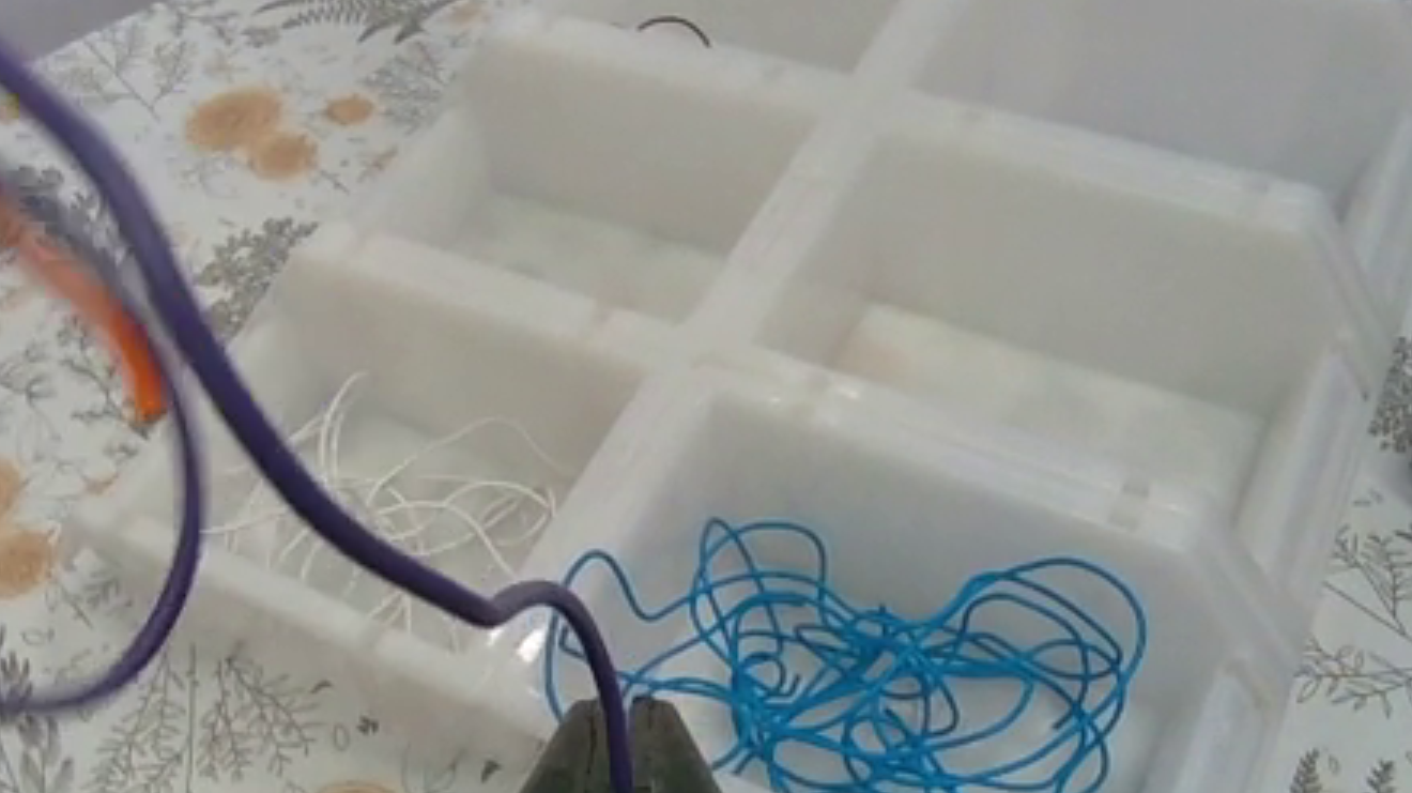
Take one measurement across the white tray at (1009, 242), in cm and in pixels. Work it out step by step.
Physical size ~ 32.0 cm
Edge pixels: (328, 227), (1334, 527)
Size in pixels = sqrt((1334 - 328)**2 + (527 - 227)**2) = 1050 px
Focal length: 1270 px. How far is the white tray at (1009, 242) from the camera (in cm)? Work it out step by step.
Depth = focal length * physical size / size in pixels = 1270 * 32.0 / 1050 = 38.7 cm
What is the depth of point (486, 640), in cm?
31.7
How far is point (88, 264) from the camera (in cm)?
52.3
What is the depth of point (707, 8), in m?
0.545
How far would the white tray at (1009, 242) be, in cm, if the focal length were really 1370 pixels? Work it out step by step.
Depth = focal length * physical size / size in pixels = 1370 * 32.0 / 1050 = 41.8 cm
